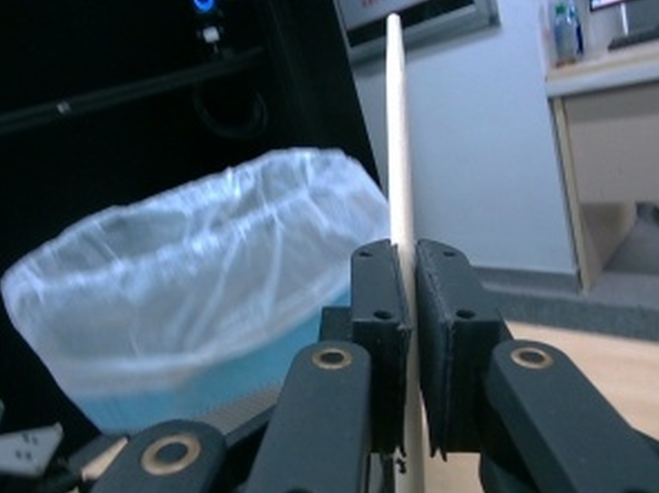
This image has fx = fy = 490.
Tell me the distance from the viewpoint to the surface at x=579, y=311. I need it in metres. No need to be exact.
About 1.51 metres from the camera.
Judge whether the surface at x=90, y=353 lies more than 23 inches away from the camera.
Nope
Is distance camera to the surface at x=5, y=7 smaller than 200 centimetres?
Yep
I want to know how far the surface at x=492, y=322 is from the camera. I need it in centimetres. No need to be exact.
Somewhere near 7 centimetres.
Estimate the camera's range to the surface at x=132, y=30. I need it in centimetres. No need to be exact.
That's 138 centimetres.
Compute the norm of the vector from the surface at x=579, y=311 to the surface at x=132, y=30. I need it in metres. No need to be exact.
Just about 1.58 metres.
